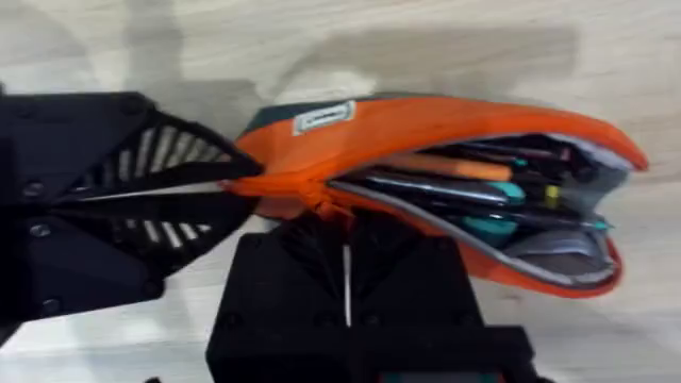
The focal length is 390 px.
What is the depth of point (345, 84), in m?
0.26
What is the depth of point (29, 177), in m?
0.14
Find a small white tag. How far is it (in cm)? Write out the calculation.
Location: (315, 118)
Edge pixels: (294, 126), (355, 108)
Apparent span = sqrt((355 - 294)^2 + (126 - 108)^2) = 64 px
True span ≈ 3.7 cm
Depth = focal length * true span / apparent span = 390 * 3.7 / 64 = 22.5 cm
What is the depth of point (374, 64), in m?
0.26
